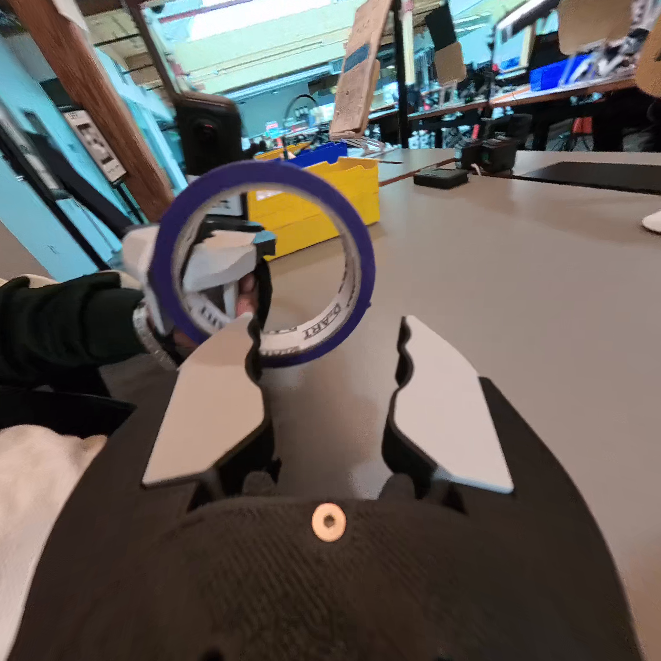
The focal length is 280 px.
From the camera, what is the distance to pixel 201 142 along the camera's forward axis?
202 millimetres

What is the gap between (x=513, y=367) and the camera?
211 mm

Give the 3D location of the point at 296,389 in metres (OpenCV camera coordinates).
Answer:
(-0.030, 0.052, 0.247)

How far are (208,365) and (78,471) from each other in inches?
9.11

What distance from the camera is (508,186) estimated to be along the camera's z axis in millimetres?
516

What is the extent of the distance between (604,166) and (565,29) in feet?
5.587

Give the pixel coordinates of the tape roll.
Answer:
(264, 264)

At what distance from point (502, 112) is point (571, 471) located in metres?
3.233

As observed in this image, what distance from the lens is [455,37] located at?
1989mm

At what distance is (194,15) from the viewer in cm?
459.4

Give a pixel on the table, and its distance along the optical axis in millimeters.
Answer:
(500, 286), 292 millimeters

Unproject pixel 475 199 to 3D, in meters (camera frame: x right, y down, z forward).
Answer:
(0.264, -0.239, 0.505)

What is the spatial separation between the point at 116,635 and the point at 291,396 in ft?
0.667

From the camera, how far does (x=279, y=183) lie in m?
0.104

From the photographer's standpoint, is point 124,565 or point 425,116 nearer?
point 124,565

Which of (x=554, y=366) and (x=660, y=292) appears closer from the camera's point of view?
(x=554, y=366)

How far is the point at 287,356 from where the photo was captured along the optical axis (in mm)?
147

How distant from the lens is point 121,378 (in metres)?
0.428

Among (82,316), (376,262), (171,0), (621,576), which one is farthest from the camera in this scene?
(171,0)
